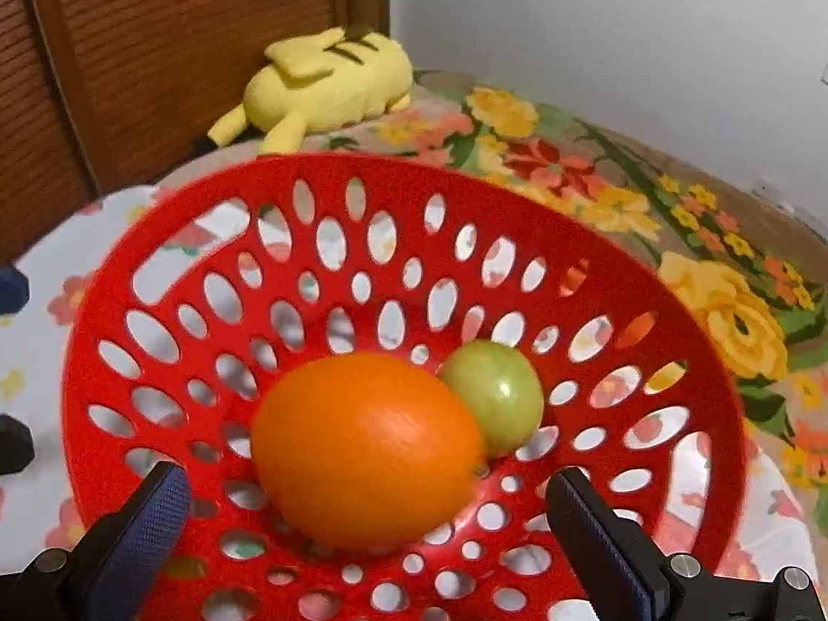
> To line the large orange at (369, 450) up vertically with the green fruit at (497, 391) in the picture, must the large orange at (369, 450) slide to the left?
no
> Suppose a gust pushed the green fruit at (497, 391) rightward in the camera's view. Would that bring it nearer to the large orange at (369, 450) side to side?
no
